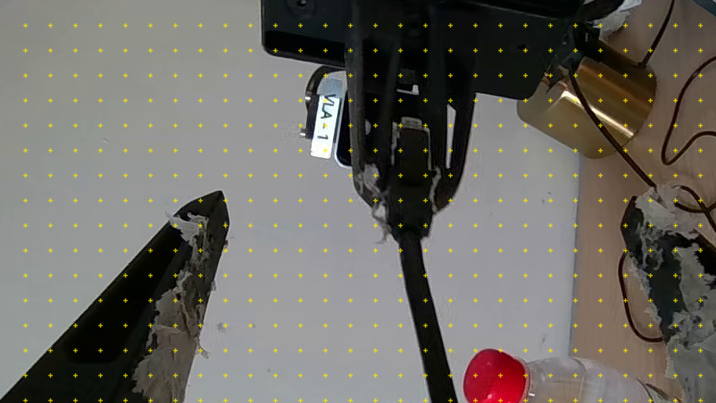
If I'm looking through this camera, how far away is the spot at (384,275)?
19in
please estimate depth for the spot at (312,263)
18in
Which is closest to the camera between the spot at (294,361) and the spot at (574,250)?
the spot at (294,361)
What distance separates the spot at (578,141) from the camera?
24in
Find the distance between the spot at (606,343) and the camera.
19in
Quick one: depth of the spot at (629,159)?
22in
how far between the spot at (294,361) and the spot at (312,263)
3in
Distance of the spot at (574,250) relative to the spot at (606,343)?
5in
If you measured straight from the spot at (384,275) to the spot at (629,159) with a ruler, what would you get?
12in
